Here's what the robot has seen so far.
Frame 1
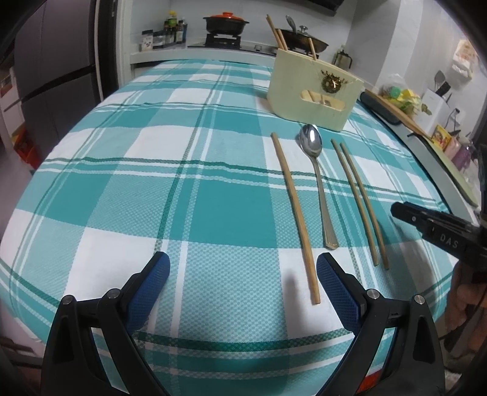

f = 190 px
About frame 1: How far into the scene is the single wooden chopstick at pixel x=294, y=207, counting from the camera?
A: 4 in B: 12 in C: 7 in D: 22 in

C

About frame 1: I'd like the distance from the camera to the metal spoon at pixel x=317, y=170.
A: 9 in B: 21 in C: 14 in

A

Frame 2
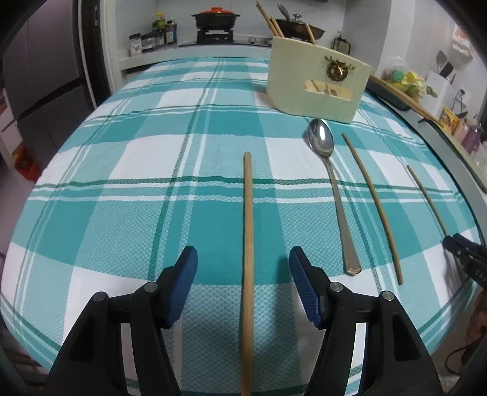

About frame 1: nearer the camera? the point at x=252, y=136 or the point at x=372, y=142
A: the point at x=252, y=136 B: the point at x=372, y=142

A

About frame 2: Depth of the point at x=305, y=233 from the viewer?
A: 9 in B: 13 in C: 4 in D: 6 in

D

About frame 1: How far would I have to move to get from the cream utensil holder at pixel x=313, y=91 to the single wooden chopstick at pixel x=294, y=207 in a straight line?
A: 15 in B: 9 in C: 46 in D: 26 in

B

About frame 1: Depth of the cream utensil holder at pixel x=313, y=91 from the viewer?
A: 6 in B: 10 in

B

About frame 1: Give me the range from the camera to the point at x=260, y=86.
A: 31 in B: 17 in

B

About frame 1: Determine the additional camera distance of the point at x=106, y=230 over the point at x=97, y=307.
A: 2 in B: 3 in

B

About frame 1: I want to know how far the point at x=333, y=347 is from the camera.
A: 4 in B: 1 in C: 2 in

A

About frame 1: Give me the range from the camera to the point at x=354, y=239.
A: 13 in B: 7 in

B

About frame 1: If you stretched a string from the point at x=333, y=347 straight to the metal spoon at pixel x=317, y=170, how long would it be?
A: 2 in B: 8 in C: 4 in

B

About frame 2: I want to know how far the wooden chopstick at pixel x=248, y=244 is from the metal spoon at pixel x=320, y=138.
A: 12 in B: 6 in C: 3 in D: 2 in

B

